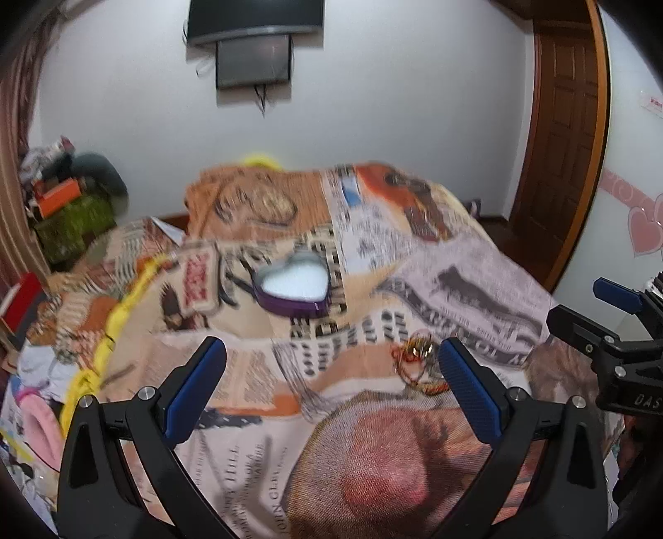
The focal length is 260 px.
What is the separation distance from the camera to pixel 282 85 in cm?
111.0

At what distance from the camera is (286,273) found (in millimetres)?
335

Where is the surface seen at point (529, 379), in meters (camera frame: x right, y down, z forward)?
(0.167, 0.095, 0.151)

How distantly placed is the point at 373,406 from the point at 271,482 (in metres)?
0.099

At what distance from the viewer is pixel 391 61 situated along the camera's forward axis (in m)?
1.111

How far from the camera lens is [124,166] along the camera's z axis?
1.086 meters

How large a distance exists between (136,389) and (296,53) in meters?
1.531

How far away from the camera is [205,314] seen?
0.281 metres

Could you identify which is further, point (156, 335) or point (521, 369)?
point (156, 335)

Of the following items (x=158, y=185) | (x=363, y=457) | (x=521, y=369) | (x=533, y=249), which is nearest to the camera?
(x=363, y=457)

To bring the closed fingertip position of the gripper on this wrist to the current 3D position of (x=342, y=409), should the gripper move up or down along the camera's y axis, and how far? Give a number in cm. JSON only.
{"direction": "down", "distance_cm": 6.9}

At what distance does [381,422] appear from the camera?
15.3 cm

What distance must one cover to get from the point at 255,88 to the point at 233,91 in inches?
4.94

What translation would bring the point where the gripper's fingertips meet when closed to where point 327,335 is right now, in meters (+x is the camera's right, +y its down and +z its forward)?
(-0.005, 0.042, 0.149)

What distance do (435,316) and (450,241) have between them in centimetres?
23.6

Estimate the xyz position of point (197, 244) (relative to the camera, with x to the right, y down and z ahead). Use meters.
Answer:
(-0.301, -0.051, 0.509)

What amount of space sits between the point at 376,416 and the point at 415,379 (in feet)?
0.168

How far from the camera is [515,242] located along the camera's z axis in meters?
1.737

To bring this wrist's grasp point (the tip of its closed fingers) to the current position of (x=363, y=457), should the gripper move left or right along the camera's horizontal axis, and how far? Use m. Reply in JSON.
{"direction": "right", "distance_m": 0.020}

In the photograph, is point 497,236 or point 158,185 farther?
point 497,236

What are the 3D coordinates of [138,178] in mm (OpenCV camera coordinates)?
(-1201, -546, 1165)

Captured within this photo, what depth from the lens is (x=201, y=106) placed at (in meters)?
1.063

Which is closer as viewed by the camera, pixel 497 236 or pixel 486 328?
pixel 486 328

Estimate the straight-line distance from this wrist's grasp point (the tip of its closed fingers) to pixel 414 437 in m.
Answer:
0.097

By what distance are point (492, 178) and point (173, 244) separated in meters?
2.224

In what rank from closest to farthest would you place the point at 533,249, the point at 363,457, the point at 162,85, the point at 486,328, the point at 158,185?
the point at 363,457 < the point at 486,328 < the point at 162,85 < the point at 158,185 < the point at 533,249

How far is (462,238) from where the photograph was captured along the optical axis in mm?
463
